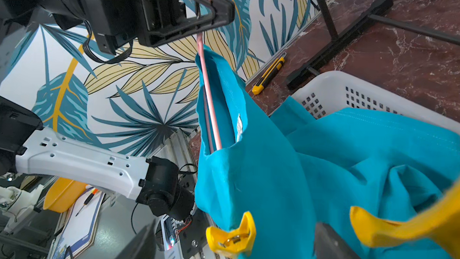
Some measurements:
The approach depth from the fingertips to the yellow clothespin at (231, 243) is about 28 mm.
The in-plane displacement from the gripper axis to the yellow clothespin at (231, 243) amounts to 2 mm to the left and 48 mm down.
